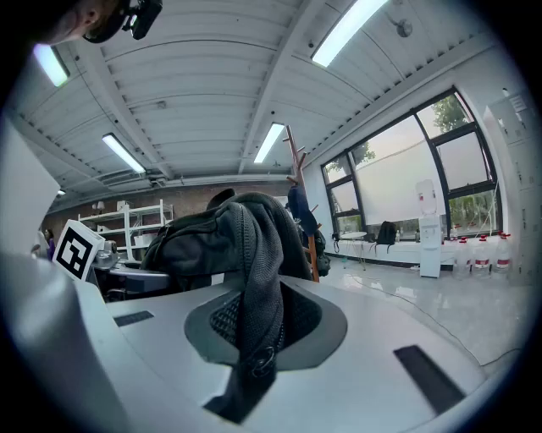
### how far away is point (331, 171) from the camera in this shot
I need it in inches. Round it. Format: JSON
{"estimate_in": 124}

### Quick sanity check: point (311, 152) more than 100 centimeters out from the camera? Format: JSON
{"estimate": true}

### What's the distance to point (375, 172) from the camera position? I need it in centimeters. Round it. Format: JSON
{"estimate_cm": 207}

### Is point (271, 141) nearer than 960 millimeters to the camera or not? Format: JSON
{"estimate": false}

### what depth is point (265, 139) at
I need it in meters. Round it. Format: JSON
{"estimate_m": 1.94}

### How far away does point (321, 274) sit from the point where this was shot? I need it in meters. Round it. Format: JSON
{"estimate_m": 0.63}

